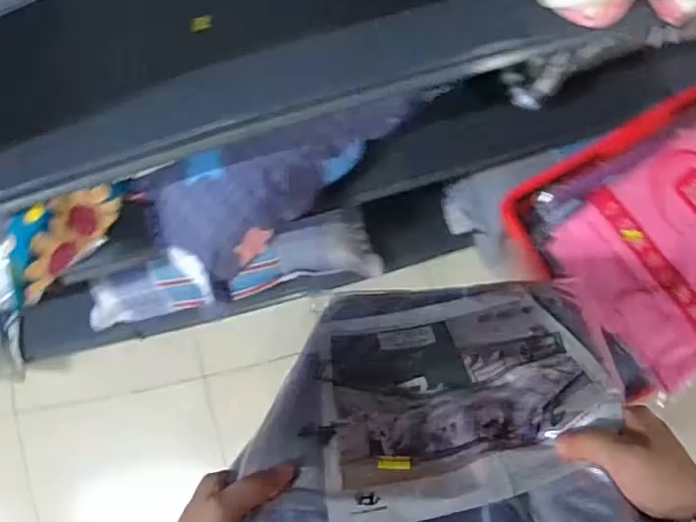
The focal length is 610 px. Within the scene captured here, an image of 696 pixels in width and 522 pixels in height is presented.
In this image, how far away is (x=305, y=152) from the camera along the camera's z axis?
0.83 m

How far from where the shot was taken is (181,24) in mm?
681

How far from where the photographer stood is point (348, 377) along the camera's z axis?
0.50 m

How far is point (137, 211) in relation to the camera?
2.838 feet

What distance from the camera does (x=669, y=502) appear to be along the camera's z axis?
0.965 feet

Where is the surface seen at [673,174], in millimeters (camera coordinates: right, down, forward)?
(413, -97, 683)

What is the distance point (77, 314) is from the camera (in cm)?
125.4

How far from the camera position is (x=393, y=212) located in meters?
1.21

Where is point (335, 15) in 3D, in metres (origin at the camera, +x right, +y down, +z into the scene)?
(-0.017, -0.303, 0.706)

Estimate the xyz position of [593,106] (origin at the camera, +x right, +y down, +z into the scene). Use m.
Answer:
(0.442, -0.268, 0.999)

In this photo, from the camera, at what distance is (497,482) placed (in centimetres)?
34.7

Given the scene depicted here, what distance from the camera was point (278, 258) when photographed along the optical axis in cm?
121.4
